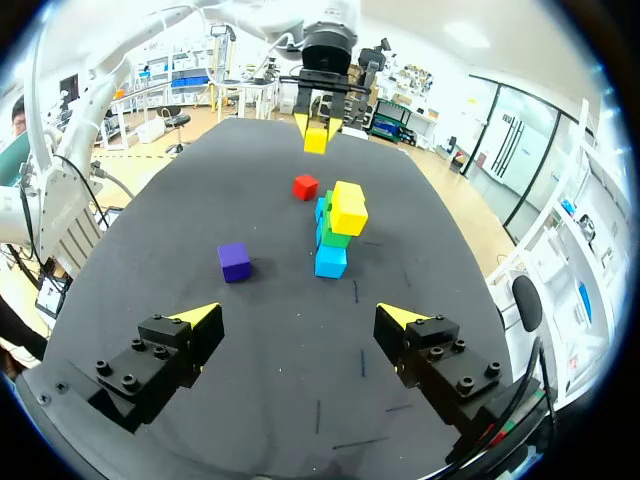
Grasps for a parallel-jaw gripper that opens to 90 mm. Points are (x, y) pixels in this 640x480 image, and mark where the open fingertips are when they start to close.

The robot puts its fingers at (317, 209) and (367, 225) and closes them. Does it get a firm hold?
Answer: Yes

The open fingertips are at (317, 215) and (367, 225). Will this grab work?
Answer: Yes

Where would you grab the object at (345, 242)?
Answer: [[311, 214], [370, 217]]

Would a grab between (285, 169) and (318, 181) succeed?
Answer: No

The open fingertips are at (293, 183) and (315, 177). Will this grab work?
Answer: No

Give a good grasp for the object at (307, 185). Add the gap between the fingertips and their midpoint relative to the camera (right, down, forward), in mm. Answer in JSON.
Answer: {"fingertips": [[290, 182], [319, 199]], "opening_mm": 64, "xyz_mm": [-3, -74, 363]}

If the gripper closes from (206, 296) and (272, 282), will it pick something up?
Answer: No

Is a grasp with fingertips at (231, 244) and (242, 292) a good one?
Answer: Yes

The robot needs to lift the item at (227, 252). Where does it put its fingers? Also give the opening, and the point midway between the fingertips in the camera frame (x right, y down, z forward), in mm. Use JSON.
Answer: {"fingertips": [[212, 271], [256, 261]], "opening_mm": 52, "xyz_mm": [-81, 38, 229]}

